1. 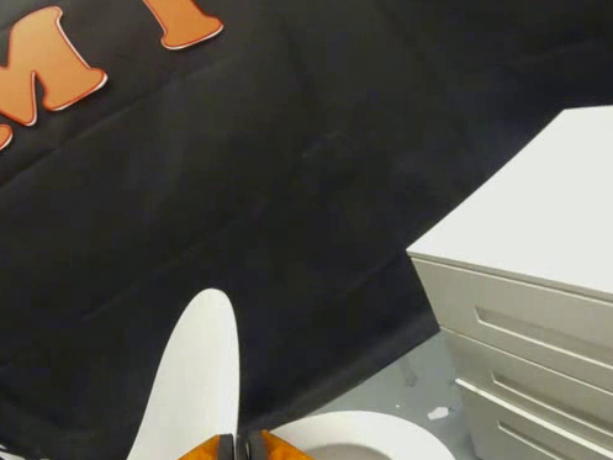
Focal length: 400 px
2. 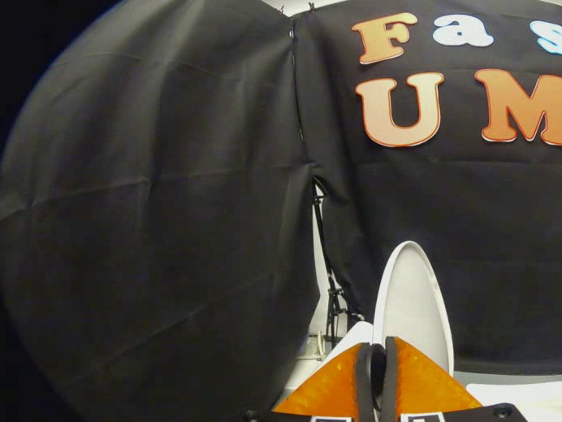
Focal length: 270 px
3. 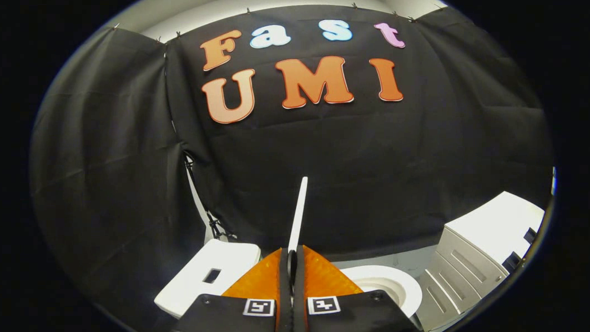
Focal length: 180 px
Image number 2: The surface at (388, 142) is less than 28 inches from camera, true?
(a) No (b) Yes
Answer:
(a) No
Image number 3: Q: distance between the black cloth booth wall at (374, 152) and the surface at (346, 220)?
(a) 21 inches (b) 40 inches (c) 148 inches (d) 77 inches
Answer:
(a) 21 inches
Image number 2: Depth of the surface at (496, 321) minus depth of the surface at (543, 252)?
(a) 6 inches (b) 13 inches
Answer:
(a) 6 inches
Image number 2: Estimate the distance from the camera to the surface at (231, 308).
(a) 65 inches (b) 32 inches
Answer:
(b) 32 inches
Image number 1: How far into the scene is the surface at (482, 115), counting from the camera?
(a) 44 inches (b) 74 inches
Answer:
(a) 44 inches
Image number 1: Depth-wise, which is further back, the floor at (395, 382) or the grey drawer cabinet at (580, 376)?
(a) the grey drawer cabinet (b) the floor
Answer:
(b) the floor
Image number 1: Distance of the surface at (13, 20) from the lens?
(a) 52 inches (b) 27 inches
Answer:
(b) 27 inches
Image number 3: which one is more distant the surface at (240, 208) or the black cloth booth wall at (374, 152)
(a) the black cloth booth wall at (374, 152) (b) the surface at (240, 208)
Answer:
(b) the surface at (240, 208)
